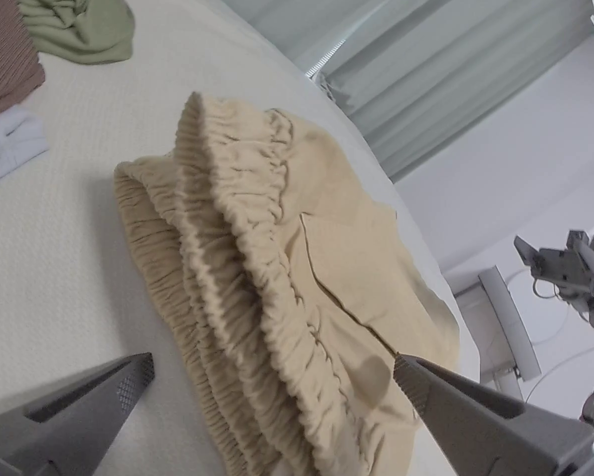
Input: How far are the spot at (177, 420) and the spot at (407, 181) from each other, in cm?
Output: 237.4 cm
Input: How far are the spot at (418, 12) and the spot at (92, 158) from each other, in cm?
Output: 157.9 cm
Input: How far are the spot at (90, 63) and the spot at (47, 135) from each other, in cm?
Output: 7.3 cm
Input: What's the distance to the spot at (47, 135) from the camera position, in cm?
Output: 7.2 cm
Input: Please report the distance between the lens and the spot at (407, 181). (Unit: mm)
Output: 2150 mm
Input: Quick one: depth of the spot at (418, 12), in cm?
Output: 97.8 cm
